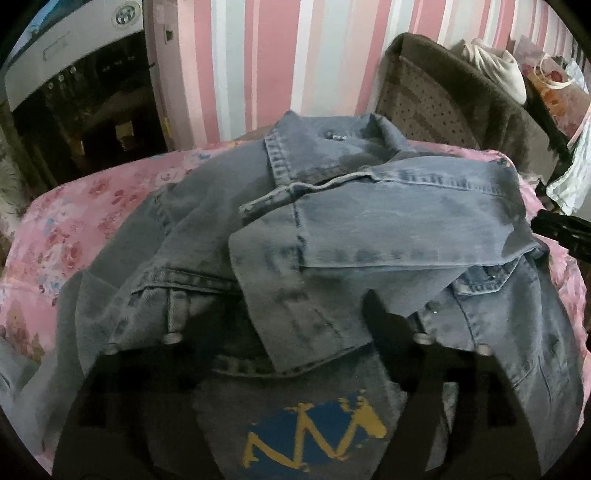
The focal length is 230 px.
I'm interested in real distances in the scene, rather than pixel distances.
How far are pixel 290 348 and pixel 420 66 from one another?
2.338 ft

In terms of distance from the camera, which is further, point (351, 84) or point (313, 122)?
point (351, 84)

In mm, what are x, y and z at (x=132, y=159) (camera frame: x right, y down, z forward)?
(-338, -160, 365)

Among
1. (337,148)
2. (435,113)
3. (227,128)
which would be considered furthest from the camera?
(227,128)

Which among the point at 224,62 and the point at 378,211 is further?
the point at 224,62

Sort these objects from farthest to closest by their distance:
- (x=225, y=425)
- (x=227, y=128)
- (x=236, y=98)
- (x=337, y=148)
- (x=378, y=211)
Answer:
1. (x=227, y=128)
2. (x=236, y=98)
3. (x=337, y=148)
4. (x=378, y=211)
5. (x=225, y=425)

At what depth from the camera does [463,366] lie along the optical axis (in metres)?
0.054

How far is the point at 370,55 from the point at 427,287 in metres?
0.755

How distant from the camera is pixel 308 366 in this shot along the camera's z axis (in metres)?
0.111

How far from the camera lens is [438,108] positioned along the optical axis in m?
0.460

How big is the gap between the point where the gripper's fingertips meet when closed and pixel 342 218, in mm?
54

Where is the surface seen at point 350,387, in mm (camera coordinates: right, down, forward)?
(32, 87, 107)

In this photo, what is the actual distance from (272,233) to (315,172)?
8.9cm

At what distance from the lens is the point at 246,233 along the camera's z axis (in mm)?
117

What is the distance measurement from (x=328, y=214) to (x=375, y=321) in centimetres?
6.7

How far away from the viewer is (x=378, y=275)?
0.126 m

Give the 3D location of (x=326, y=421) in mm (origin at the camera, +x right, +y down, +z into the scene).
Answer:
(18, 103, 96)

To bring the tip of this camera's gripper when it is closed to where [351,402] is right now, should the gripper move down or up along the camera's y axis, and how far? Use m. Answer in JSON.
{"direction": "down", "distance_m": 0.060}

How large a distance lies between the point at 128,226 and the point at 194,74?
1.927ft

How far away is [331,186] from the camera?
14.7 centimetres

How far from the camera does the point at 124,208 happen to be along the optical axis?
0.180 m

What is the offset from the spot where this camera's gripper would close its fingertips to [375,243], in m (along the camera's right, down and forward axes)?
(0.048, -0.031, 0.001)

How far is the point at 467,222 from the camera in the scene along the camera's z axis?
0.155 m

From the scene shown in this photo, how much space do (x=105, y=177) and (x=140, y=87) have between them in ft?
0.568

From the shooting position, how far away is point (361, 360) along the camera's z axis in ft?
0.381

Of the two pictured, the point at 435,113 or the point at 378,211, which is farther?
the point at 435,113

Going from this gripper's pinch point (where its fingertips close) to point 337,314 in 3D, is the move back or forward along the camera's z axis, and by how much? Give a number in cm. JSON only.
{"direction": "back", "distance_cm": 2.0}
